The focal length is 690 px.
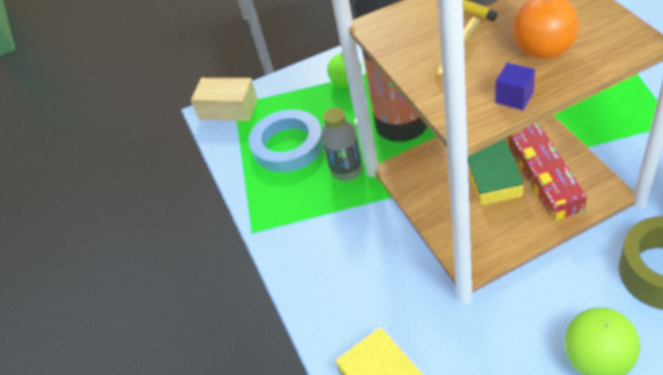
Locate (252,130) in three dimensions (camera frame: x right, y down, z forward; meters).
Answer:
(-0.124, -0.091, 1.114)

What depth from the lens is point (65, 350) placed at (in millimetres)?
1691

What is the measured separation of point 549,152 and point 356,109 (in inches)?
11.02

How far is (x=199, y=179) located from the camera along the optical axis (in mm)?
1983

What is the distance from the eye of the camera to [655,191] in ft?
3.06

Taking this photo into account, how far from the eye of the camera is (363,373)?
0.81 meters

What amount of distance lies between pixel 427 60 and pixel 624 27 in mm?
229

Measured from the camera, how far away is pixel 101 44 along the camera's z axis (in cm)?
249.1

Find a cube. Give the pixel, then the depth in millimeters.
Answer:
[515, 86], 677 millimeters

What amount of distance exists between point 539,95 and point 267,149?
1.603ft

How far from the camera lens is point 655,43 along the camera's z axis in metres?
0.73

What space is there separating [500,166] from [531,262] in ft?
0.47

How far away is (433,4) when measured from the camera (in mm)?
839

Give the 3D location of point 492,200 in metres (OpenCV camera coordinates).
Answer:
(0.225, 0.018, 0.947)

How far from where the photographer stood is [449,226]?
0.94 meters
